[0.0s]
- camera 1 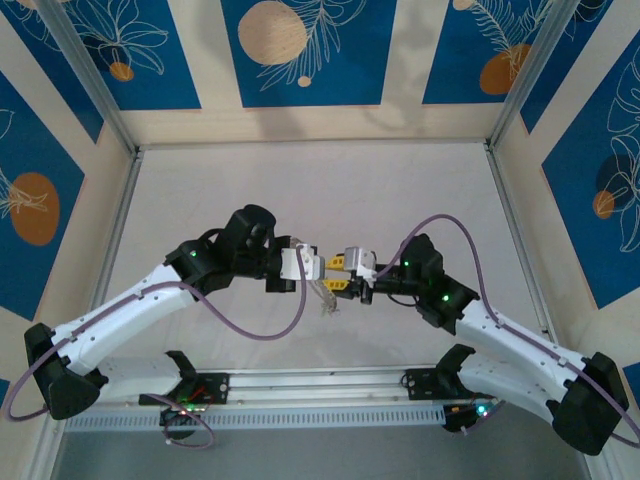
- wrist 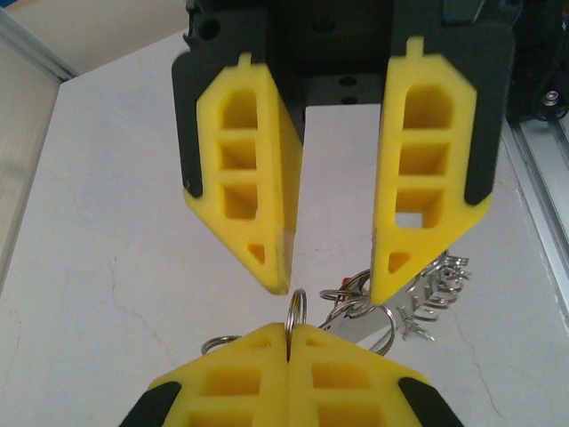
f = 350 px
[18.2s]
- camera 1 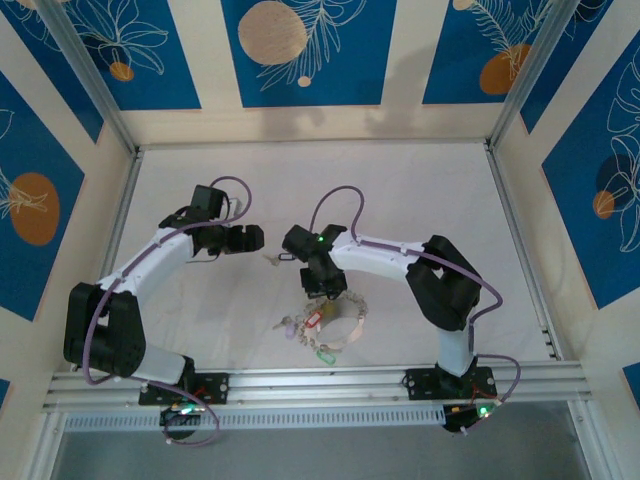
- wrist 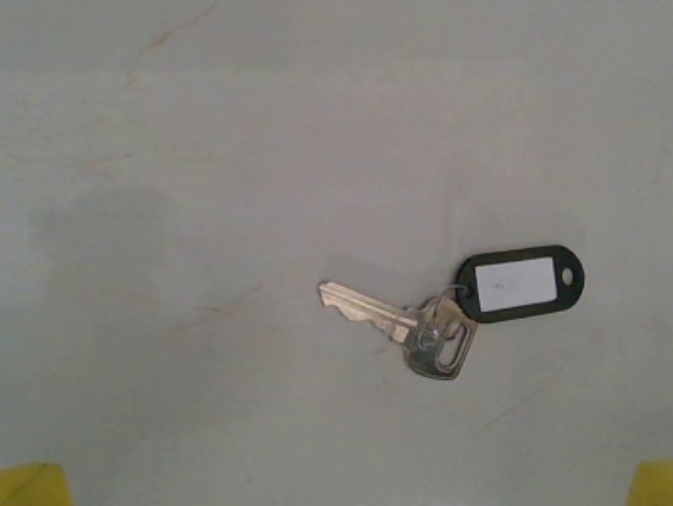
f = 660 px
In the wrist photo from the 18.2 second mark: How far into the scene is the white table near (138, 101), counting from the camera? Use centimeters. Looks like 17.4 cm.
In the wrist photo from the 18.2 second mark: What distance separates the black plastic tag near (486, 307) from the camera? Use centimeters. I'd estimate 20.6 cm.
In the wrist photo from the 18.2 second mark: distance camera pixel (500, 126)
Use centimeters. Looks like 21.0 cm.
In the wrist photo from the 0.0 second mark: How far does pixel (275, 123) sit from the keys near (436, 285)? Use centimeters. I'd say 25.5 cm.
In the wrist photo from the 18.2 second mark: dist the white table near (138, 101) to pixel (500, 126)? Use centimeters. 11.1 cm
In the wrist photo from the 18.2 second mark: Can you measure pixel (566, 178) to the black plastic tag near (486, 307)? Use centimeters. I'd say 5.3 cm.
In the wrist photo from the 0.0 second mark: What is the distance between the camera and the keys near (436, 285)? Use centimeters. It's roughly 29.4 cm from the lens.
